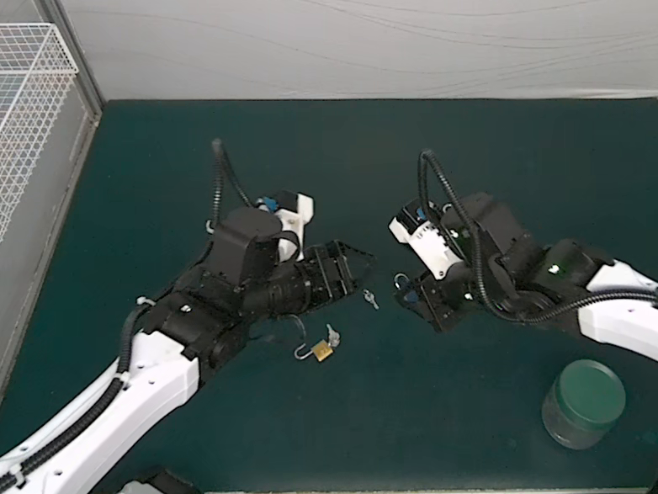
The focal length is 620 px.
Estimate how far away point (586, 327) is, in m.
0.562
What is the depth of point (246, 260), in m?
0.598
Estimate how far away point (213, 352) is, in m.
0.569
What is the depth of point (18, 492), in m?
0.423
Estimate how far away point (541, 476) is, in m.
0.826
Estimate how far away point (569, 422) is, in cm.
76.0
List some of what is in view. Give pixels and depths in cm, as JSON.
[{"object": "brass padlock with key", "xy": [321, 350], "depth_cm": 90.4}]
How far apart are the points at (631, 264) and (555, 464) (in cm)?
40.8
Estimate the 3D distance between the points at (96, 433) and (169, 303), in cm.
14.1
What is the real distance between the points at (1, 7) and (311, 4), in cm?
49.5
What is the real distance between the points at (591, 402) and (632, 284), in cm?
28.0
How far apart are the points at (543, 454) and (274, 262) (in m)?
0.486
